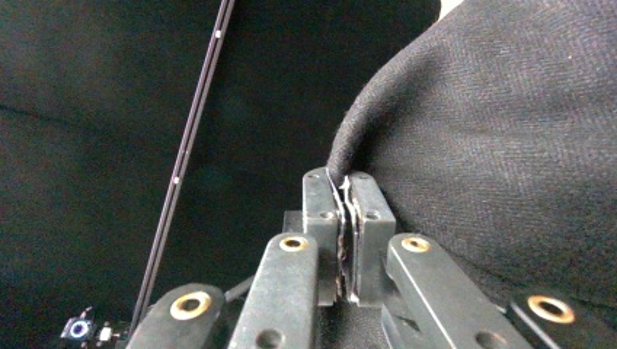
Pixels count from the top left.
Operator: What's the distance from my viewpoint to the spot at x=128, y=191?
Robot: 1101 mm.
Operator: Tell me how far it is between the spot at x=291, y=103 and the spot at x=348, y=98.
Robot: 223 mm.
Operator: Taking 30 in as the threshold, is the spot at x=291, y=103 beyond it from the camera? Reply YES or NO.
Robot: YES.
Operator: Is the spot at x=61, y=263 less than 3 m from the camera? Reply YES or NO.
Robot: YES.
